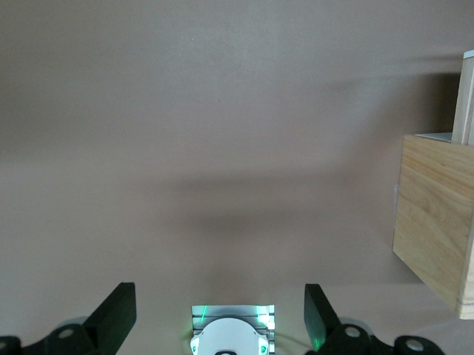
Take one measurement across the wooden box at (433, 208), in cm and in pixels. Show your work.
Actual size ≈ 23.3 cm
Endpoints: (433, 140), (433, 289)
Size in the image = 289 - 140 = 149 px
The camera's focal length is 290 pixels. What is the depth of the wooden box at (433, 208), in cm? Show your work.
Depth = focal length * actual size / size in the image = 290 * 23.3 / 149 = 45.3 cm
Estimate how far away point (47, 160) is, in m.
0.52
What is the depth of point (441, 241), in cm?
41.9
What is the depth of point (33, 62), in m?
0.47
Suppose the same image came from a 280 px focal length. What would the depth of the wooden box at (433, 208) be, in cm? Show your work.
Depth = focal length * actual size / size in the image = 280 * 23.3 / 149 = 43.8 cm
